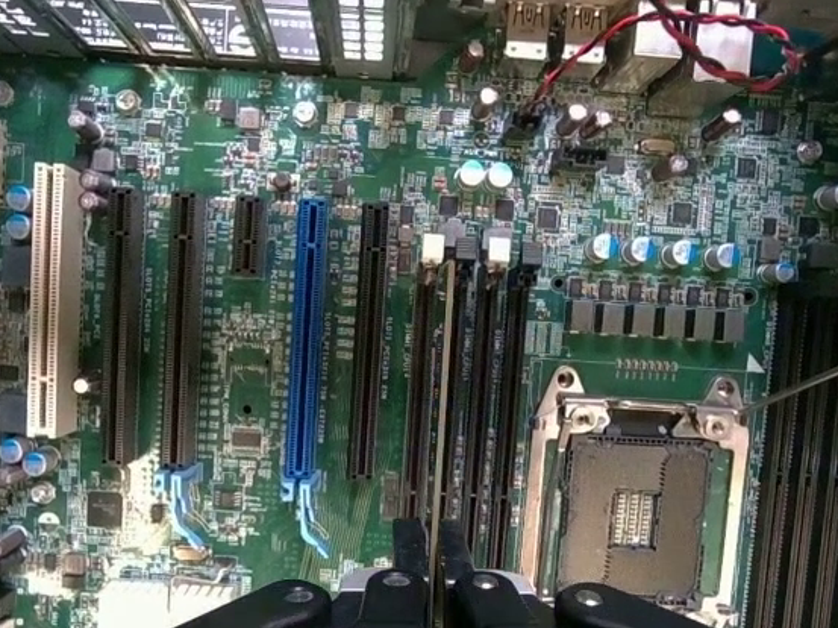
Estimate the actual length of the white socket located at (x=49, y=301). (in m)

Probably 0.084 m.

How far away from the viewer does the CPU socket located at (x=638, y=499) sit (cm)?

Its depth is about 20.4 cm.

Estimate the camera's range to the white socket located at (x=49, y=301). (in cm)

About 18.2 cm from the camera.

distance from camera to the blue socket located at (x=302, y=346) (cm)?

The blue socket located at (x=302, y=346) sits about 19.3 cm away.

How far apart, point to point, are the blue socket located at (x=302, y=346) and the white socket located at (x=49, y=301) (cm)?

roughly 7.9 cm

